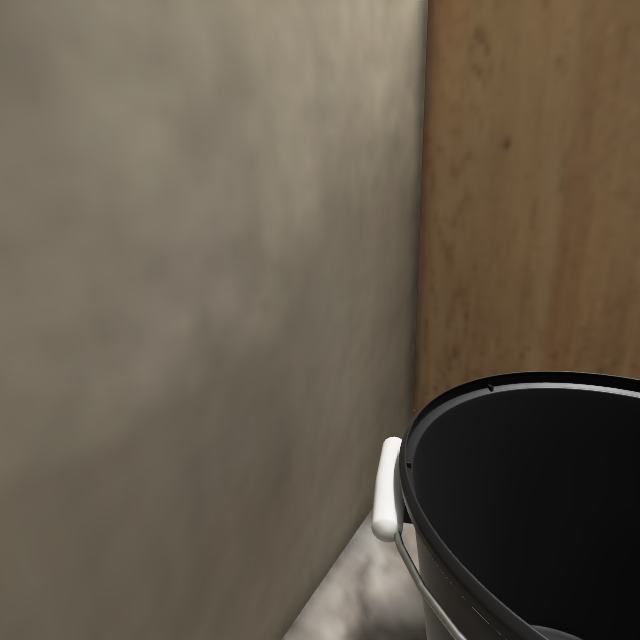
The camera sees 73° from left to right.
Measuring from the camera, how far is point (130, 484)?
0.25 metres

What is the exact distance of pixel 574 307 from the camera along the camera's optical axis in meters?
0.51

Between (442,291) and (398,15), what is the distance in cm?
32.5

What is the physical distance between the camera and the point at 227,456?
1.037 ft

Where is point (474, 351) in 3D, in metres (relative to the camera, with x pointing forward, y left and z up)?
(0.592, -0.213, -0.043)

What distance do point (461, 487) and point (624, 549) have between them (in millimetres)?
156

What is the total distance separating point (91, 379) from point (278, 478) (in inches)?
8.24

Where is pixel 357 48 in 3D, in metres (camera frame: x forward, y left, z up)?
(0.386, -0.034, 0.244)

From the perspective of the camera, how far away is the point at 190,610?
0.31 metres

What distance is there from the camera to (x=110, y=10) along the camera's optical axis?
0.657ft

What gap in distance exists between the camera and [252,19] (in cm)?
27.5

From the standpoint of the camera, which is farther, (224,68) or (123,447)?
(224,68)

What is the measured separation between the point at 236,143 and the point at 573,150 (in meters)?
0.39

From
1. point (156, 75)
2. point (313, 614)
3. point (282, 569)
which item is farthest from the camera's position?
point (313, 614)

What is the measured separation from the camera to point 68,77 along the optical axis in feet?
0.62

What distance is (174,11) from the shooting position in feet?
0.75

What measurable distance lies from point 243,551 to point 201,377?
16.6cm

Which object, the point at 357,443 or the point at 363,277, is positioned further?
the point at 357,443

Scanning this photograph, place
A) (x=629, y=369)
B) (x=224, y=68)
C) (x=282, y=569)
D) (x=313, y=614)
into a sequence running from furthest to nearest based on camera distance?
(x=629, y=369) → (x=313, y=614) → (x=282, y=569) → (x=224, y=68)

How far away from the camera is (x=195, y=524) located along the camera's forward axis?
0.30m

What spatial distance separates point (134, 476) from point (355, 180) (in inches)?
12.43

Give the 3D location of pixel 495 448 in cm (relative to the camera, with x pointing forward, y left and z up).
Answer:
(38.1, -15.6, -11.4)

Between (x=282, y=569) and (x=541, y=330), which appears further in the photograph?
(x=541, y=330)
